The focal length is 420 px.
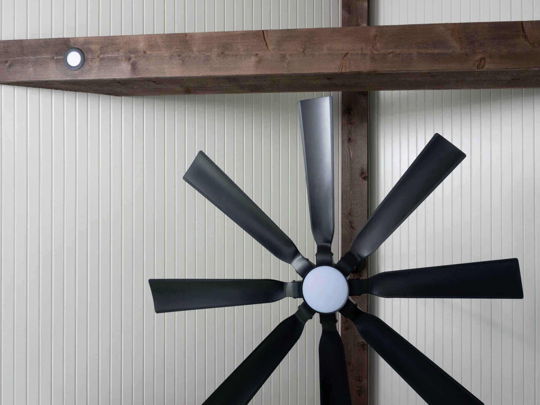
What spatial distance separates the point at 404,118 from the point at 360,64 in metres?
0.91

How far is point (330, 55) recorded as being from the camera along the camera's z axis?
1749 millimetres

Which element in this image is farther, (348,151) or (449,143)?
(348,151)

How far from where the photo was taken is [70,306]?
2.13 meters

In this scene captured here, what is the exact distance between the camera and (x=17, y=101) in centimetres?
205

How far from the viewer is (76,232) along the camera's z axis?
2.15 meters

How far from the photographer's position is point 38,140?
2.09m

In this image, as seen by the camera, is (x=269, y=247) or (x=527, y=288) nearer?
(x=269, y=247)

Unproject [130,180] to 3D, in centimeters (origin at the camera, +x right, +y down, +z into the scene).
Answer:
(-75, -12, 226)

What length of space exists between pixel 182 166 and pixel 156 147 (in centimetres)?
17

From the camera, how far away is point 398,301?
2532 millimetres

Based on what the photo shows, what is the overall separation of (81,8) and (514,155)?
2.37 metres

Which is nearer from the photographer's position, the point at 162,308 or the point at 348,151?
the point at 162,308

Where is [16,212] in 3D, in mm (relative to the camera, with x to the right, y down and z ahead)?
(-1228, 47, 2053)

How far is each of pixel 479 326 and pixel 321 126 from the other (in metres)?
1.53

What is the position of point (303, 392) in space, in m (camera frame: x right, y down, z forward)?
(0.22, 1.21, 2.65)

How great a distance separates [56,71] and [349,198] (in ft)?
5.62

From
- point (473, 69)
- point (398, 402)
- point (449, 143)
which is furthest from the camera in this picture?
point (398, 402)

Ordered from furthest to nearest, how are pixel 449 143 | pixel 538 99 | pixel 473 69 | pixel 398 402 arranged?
pixel 398 402 > pixel 538 99 > pixel 473 69 > pixel 449 143

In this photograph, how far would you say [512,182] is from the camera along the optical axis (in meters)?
2.17

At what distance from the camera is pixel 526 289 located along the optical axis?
2.12 m

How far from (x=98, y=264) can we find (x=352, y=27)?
1.69 metres

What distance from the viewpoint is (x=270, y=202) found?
2.56 metres
